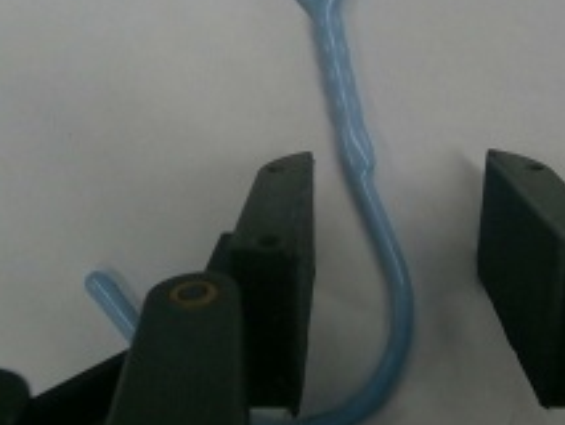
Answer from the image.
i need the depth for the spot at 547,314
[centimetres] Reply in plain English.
Along the camera's viewing axis, the spot at 547,314 is 7.0 centimetres out.
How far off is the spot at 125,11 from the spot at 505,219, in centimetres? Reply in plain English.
The distance of the spot at 505,219 from the spot at 125,11 is about 8.6 centimetres.
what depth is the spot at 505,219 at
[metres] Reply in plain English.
The camera sees the spot at 505,219 at a depth of 0.082 metres.
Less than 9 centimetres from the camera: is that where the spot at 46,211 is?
no
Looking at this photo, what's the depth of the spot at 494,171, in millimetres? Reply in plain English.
The spot at 494,171 appears at a camera distance of 84 millimetres.
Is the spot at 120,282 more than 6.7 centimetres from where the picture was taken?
yes
